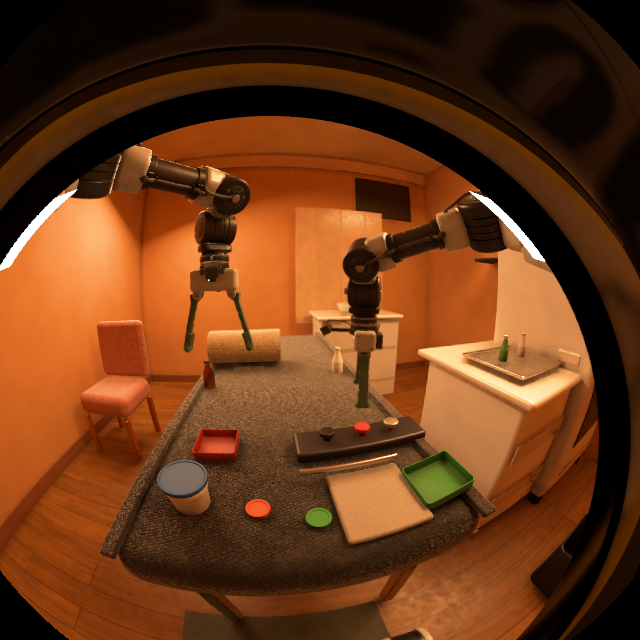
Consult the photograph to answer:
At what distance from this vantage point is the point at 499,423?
721 mm

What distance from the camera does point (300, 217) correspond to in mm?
2593

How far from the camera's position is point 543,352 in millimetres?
886

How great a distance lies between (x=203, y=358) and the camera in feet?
8.928

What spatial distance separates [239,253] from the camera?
8.644 ft

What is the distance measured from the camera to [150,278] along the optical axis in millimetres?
2447

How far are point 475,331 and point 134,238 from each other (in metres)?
4.034

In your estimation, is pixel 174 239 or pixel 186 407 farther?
pixel 174 239

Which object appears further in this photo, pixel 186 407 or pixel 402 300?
pixel 402 300

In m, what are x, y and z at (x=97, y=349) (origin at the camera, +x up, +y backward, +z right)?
(-0.267, -1.560, -2.013)

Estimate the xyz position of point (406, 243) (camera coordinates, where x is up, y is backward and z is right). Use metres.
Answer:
(0.146, -0.433, 0.165)

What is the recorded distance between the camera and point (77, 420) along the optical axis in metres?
1.130

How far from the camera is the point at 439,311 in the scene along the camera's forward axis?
2967mm

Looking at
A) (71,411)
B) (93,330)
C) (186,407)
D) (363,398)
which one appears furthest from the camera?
(93,330)

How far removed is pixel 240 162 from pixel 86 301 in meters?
2.257

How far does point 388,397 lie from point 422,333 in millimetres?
1268

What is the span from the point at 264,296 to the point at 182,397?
1.483m

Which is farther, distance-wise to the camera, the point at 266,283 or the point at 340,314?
the point at 266,283

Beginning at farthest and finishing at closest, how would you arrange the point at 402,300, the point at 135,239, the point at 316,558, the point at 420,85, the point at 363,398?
the point at 402,300
the point at 135,239
the point at 363,398
the point at 316,558
the point at 420,85

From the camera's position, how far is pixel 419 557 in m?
0.280

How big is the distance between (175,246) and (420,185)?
10.951ft

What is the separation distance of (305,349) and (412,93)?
1.673 m

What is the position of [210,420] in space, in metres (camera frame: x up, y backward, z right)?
(-0.345, -0.736, -0.376)
